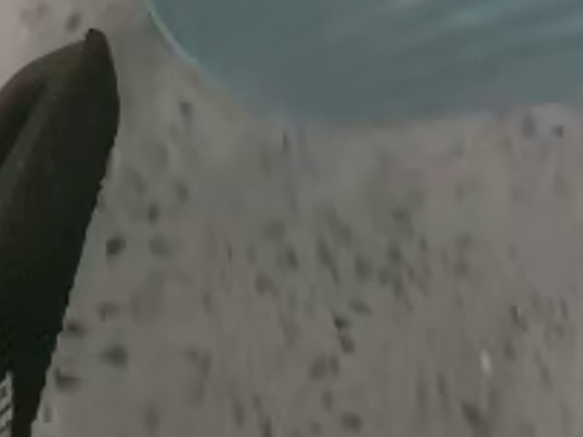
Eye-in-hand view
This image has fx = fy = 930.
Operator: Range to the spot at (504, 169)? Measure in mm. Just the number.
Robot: 169
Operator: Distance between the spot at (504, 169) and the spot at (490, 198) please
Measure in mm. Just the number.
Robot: 6
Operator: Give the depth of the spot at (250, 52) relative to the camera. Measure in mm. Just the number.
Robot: 144
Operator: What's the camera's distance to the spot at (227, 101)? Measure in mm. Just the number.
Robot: 151
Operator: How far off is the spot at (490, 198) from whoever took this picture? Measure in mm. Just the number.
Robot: 168
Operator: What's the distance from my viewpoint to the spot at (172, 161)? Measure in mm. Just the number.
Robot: 148
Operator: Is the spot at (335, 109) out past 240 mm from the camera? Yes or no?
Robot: no
